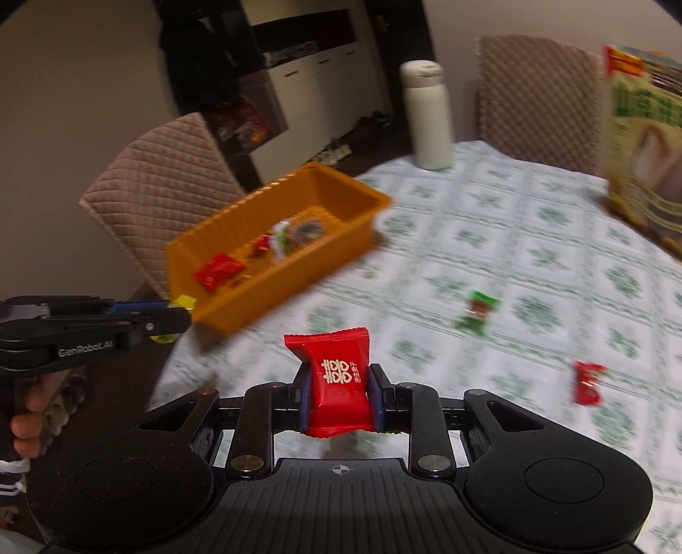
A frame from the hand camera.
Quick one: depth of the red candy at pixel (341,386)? 12.1 cm
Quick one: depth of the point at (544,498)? 4.0 cm
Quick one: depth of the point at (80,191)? 130.9 cm
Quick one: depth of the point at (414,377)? 26.6 cm
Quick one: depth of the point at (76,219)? 134.3 cm
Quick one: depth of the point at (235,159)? 195.8 cm
